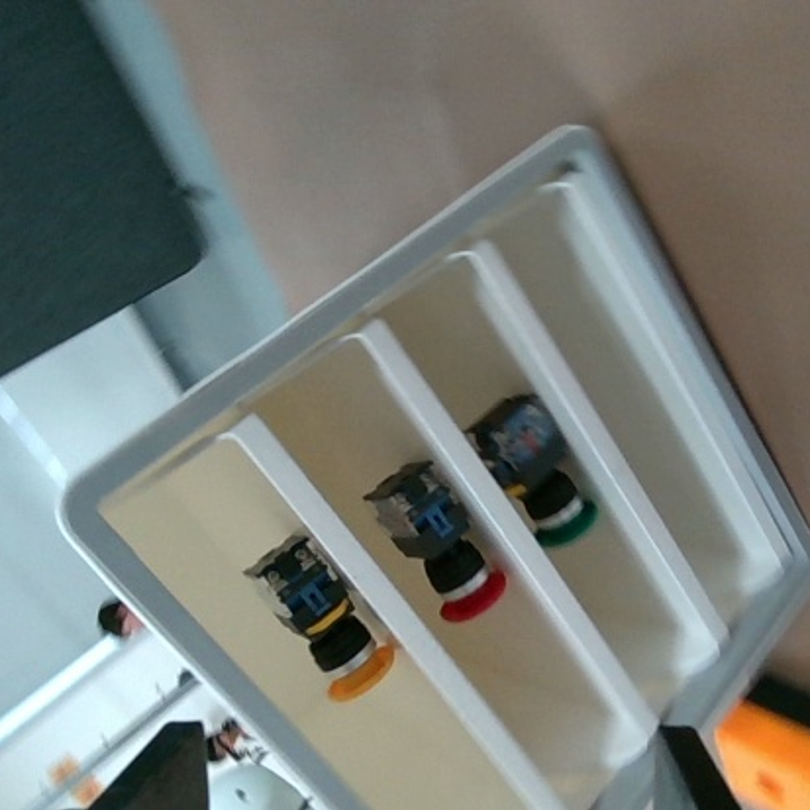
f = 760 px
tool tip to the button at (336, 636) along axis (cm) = 19
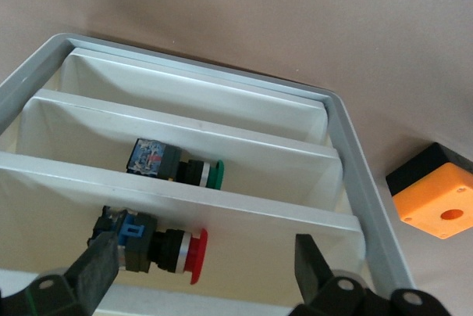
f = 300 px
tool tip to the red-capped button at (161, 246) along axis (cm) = 4
